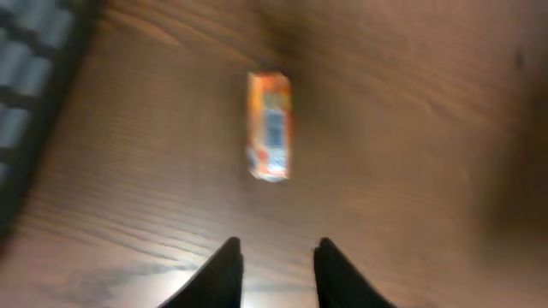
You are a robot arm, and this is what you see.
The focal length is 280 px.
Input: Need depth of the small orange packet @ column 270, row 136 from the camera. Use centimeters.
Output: 19.6
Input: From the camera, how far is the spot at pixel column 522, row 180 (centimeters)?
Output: 28.2
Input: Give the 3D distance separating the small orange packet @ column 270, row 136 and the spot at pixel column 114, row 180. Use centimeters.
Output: 14.1
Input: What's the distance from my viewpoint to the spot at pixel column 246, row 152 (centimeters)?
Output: 24.9
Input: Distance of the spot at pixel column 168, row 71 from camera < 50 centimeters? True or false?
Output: true
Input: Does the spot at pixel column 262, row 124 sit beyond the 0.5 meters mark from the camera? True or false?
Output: false
